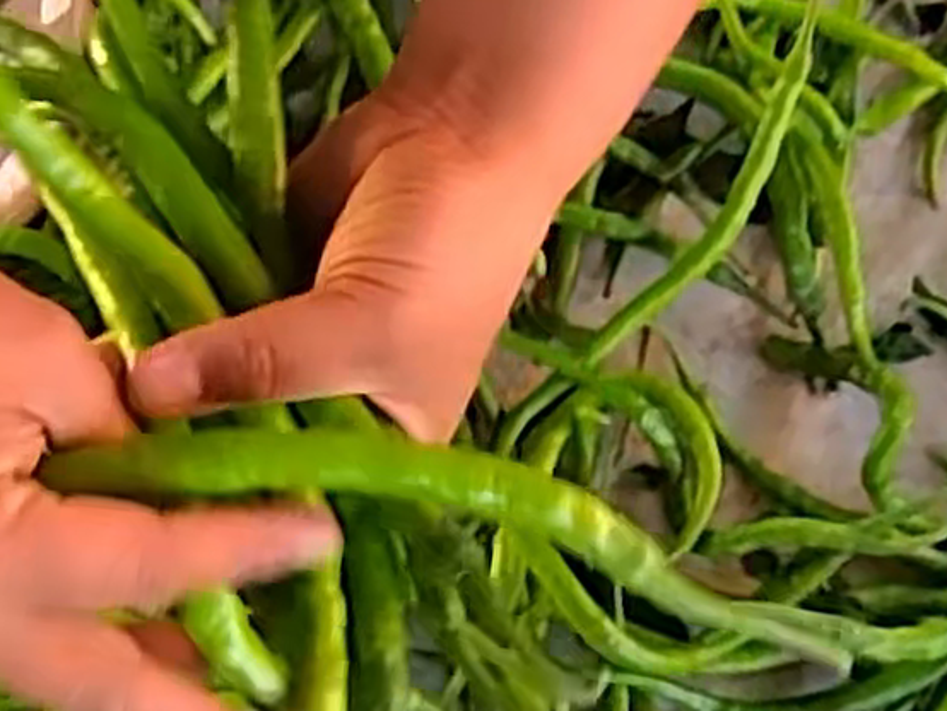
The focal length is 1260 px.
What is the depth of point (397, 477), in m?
0.263
